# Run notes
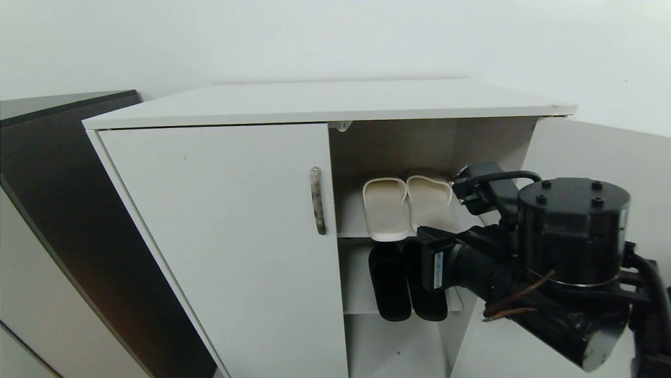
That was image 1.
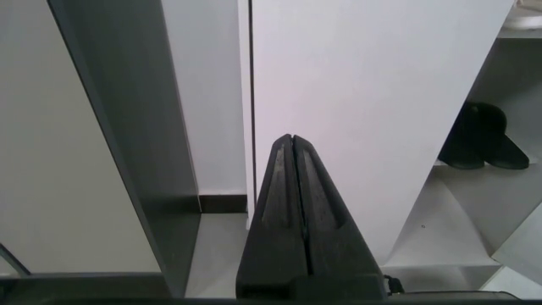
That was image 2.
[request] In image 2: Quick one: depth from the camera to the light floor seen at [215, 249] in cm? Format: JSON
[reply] {"value_cm": 69.2}
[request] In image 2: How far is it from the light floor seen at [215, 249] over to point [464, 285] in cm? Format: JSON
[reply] {"value_cm": 55.6}
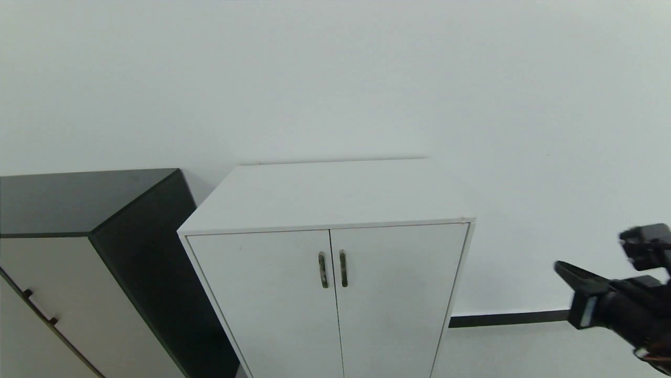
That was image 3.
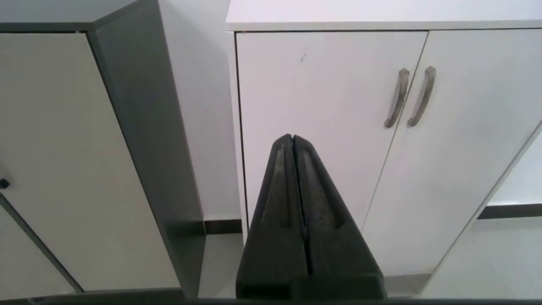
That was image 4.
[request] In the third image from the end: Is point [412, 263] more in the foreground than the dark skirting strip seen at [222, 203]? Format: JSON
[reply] {"value": true}
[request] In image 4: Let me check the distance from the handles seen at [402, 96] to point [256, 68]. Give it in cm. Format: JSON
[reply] {"value_cm": 19.5}
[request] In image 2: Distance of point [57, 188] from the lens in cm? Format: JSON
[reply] {"value_cm": 36.2}
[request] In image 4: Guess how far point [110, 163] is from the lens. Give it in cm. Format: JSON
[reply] {"value_cm": 41.9}
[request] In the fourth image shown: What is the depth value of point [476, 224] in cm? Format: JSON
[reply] {"value_cm": 94.2}
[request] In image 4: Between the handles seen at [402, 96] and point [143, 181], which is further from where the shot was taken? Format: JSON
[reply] {"value": "point [143, 181]"}
